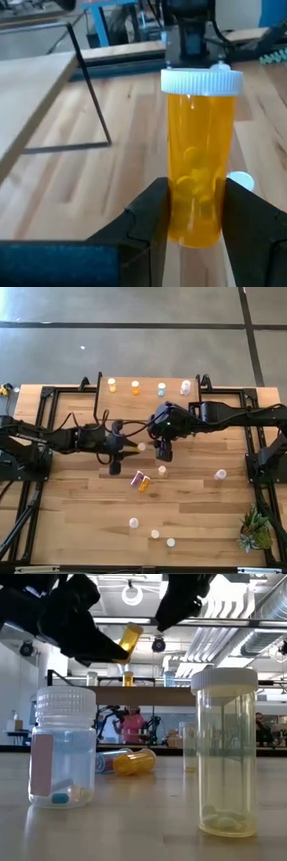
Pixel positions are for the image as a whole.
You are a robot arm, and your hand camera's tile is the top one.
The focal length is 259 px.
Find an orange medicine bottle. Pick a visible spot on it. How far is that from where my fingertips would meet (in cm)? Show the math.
Where the fingertips would meet: pixel (198, 190), depth ≈ 11.0 cm
Orange medicine bottle: pixel (196, 168), depth ≈ 8.9 cm
Ahead = object depth - fingertip depth = 8.9 - 11.0 = -2.1 cm
Right of the fingertips ≈ -0.3 cm
Down from the fingertips ≈ -1.1 cm
Straight-line distance = √(ahead² + right² + down²) = √((-2.1)² + (-0.3)² + (-1.1)²) = 2.4 cm
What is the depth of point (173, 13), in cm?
50.0
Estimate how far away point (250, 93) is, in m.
0.46
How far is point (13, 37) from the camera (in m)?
3.30
